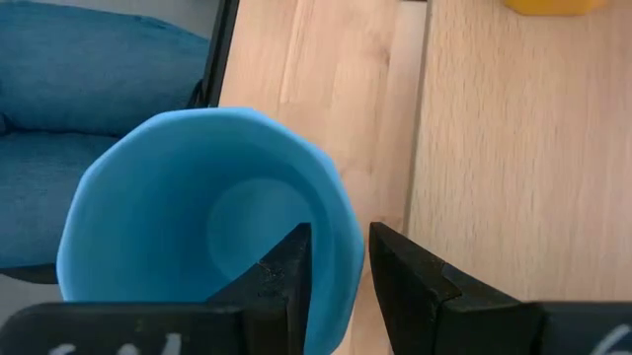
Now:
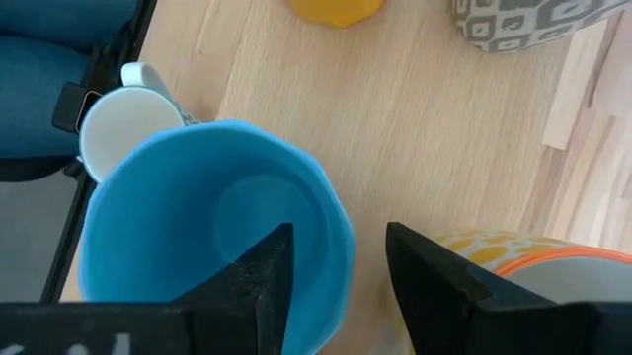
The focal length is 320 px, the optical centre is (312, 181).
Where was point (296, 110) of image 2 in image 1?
[545, 149]
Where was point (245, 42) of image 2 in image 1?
[436, 62]
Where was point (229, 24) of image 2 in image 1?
[315, 63]
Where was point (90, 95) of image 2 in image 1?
hidden
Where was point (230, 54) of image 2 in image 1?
[322, 98]
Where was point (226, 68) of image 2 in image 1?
[320, 114]
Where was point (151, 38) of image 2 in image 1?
[227, 96]
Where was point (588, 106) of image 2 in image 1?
out of view
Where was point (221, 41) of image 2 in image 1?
[309, 85]
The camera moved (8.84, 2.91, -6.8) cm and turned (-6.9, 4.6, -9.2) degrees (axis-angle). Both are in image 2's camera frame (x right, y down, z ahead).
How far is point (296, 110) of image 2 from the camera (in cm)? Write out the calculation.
In image 1: (545, 149)
Lens distortion: small
Corrected for the turn = (545, 149) rotated by (6.9, -4.6, 9.2) degrees = (515, 147)
Parallax in x = 515 − 296 = 219 px
Pixels from centre = 515 − 312 = 203 px
Depth = (focal length × move right − pixels from centre × move ahead) / parallax = (320 × 8.84 − 203 × (-6.8)) / 219 = (2828.8 − (-1380.4)) / 219 = 4209.2 / 219 = 19.2 cm
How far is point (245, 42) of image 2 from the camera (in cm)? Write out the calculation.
In image 1: (436, 62)
Lens distortion: small
Corrected for the turn = (436, 62) rotated by (6.9, -4.6, 9.2) degrees = (433, 41)
Parallax in x = 433 − 245 = 188 px
Pixels from centre = 433 − 312 = 121 px
Depth = (focal length × move right − pixels from centre × move ahead) / parallax = (320 × 8.84 − 121 × (-6.8)) / 188 = (2828.8 − (-822.8)) / 188 = 3651.6 / 188 = 19.4 cm
